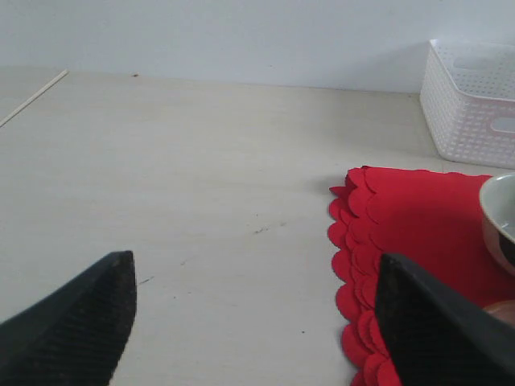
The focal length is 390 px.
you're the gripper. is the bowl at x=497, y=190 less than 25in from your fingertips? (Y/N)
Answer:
Y
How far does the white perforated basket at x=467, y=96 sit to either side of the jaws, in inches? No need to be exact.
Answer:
right: 8in
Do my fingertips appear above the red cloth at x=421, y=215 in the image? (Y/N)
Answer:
N
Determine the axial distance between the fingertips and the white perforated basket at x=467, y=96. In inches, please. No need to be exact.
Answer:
roughly 12in
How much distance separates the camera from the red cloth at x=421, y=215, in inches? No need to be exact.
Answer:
roughly 14in
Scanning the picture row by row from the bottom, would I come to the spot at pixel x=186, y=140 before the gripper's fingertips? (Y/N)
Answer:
N
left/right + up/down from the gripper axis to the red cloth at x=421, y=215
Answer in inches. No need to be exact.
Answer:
right: 6in, down: 3in
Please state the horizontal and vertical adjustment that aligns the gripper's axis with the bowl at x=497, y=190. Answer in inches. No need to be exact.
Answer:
right: 8in, down: 2in
